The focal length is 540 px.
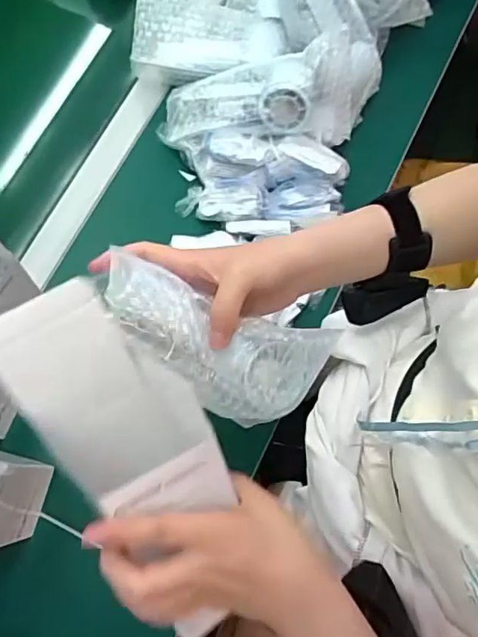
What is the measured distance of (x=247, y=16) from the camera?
25.31 inches

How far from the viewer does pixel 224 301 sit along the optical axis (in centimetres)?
35.5

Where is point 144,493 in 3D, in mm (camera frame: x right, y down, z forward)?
(-52, 96, 289)

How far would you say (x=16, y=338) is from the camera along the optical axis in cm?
29.3

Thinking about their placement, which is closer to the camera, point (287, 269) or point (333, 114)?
point (287, 269)

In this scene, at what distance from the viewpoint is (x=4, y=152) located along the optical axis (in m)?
1.058

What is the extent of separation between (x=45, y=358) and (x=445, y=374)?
268mm

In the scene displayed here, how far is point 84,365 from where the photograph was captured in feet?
1.032

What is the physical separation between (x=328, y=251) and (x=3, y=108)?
0.846 m

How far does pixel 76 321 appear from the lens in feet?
0.992

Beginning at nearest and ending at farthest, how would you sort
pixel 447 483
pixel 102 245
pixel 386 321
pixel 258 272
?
pixel 447 483 < pixel 258 272 < pixel 386 321 < pixel 102 245

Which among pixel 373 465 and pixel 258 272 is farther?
pixel 373 465

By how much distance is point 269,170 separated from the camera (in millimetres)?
615

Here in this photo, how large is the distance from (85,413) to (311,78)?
43.2 cm

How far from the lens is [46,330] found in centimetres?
29.8

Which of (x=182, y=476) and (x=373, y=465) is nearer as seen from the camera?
(x=182, y=476)

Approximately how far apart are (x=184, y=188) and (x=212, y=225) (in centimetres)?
5.5

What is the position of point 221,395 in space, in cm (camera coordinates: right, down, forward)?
(-1.2, 4.9, 34.4)

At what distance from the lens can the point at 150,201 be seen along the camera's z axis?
0.624m

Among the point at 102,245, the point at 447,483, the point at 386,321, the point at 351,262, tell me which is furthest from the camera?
the point at 102,245

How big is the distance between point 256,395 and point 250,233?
10.73 inches

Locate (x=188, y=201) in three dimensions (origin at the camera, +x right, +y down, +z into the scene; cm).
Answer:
(-5.9, -13.5, 62.6)

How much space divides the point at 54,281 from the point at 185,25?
330 mm
